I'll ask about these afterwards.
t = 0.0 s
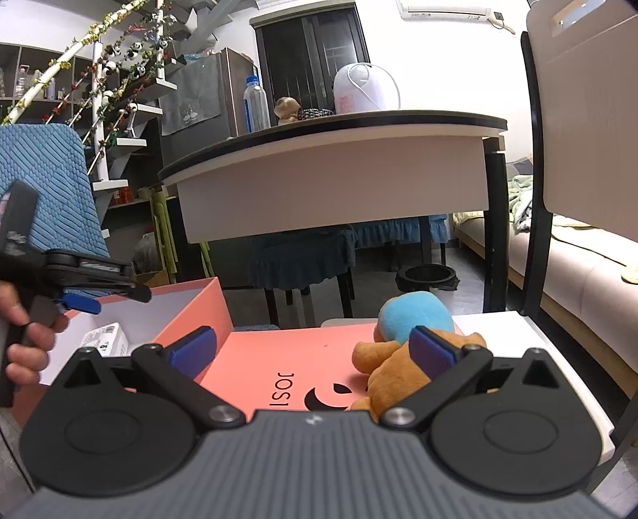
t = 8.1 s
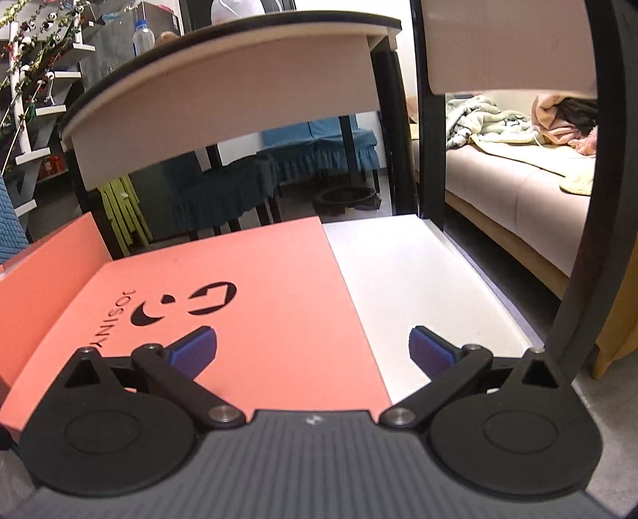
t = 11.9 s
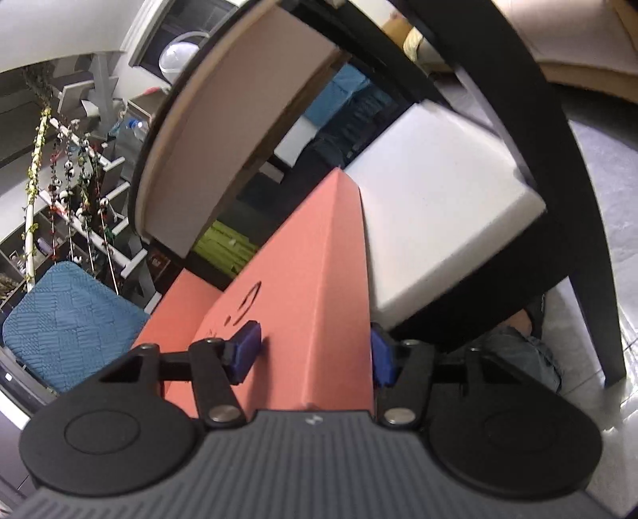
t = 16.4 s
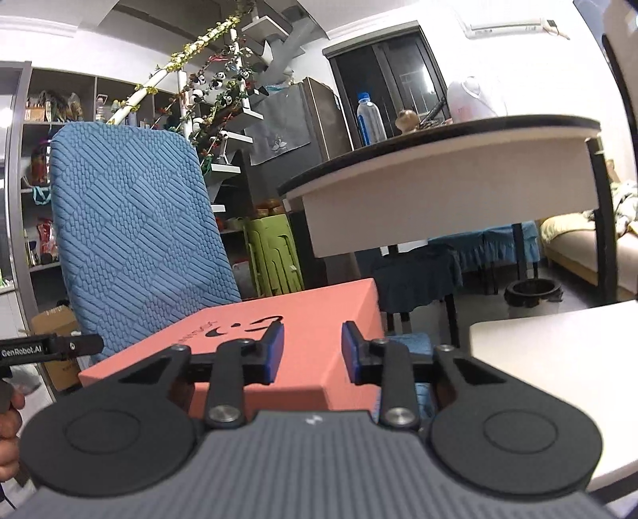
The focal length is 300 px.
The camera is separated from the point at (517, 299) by 32.8 inches.
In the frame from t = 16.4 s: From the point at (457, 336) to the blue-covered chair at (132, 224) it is 48.7 inches.
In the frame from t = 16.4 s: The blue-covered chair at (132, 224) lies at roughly 17.2 inches from the camera.
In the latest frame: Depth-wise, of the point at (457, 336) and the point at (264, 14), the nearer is the point at (457, 336).
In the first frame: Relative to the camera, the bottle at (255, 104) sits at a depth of 26.8 inches.
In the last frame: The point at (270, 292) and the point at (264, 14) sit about 87.0 inches from each other.
